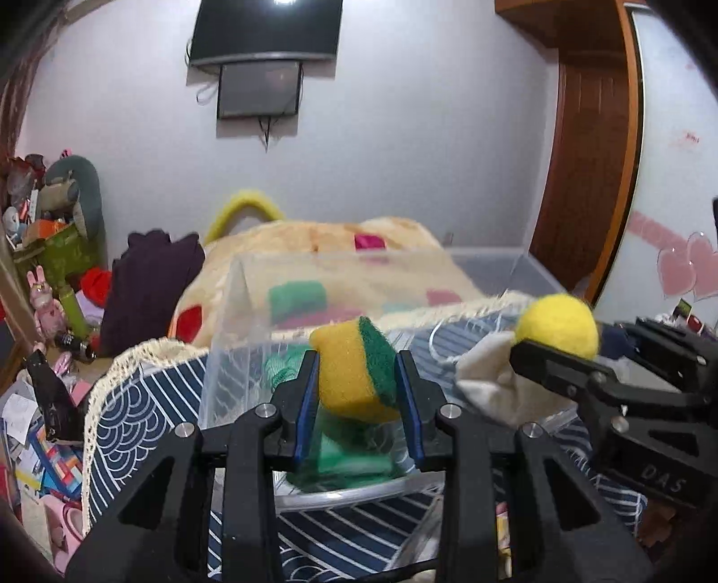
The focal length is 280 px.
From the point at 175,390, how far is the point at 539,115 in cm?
246.6

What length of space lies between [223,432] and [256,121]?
1.424m

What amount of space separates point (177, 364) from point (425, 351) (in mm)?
206

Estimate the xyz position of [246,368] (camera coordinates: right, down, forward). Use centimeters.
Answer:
(-7.1, 4.9, 15.9)

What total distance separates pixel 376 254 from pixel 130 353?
0.821ft

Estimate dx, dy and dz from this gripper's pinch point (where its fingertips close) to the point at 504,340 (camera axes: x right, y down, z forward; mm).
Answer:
(94, -2, 28)

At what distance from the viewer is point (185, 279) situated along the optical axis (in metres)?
0.564

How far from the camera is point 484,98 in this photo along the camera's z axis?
4.347ft

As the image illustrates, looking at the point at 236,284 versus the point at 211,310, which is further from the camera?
the point at 211,310

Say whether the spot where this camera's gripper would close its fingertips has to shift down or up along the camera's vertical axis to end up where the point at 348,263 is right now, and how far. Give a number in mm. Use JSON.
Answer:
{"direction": "up", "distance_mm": 55}

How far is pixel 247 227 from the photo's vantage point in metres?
1.363

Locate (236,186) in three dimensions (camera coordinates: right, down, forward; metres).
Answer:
(-0.627, -0.529, 1.243)

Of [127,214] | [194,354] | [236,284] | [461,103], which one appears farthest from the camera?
[461,103]

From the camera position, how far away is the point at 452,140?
144.0 cm

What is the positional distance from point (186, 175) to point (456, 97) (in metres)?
1.580

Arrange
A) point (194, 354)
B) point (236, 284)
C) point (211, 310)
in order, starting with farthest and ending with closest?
point (211, 310), point (194, 354), point (236, 284)

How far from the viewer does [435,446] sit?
0.217 ft

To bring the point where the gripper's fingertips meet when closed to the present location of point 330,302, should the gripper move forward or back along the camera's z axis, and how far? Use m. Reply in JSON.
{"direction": "forward", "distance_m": 0.091}

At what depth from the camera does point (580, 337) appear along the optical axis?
0.096 meters

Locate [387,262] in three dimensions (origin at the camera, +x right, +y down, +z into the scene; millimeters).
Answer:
(21, -22, 212)

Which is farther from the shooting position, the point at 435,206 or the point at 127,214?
the point at 435,206

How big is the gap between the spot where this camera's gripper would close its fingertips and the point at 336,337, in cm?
2.3

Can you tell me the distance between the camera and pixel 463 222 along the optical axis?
1787 millimetres

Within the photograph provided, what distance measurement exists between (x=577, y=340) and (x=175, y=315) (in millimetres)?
620

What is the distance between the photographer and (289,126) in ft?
3.830

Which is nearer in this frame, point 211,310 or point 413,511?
point 413,511

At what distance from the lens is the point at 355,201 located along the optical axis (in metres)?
1.492
